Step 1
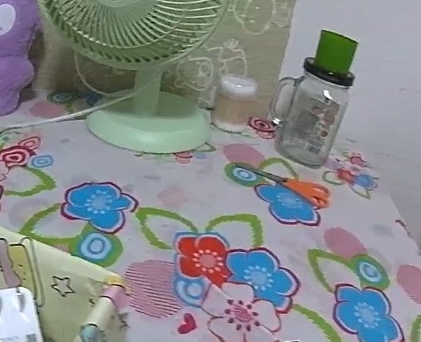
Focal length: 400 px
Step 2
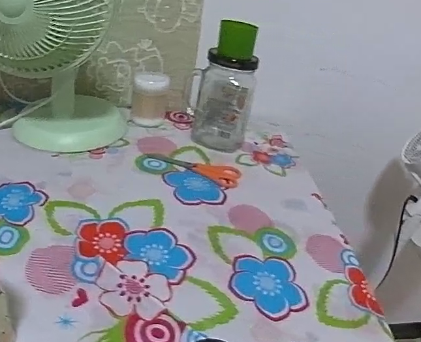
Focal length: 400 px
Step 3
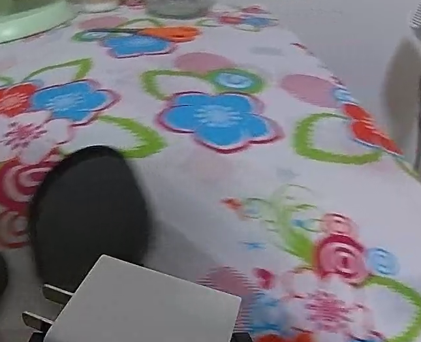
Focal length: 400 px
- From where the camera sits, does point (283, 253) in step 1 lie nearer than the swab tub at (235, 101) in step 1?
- Yes
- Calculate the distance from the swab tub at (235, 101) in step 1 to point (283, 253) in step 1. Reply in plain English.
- Looks like 26.3 cm.
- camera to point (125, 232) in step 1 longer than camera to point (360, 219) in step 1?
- No
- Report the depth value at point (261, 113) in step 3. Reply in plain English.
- It's roughly 28.1 cm from the lens.
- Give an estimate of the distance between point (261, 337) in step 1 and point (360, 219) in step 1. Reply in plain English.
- 24.5 cm
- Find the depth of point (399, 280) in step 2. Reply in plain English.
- The depth is 107.3 cm.
